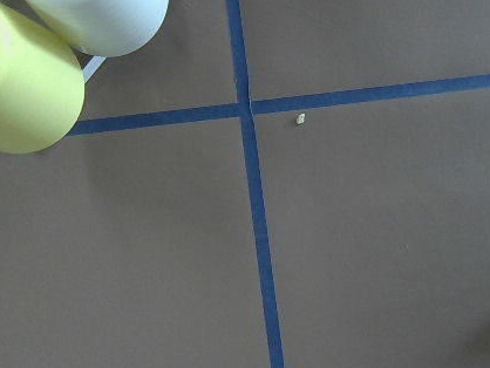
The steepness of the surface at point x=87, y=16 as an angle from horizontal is 88 degrees.
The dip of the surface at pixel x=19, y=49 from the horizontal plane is 81 degrees.
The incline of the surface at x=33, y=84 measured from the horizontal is 84 degrees.
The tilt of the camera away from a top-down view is 5 degrees.
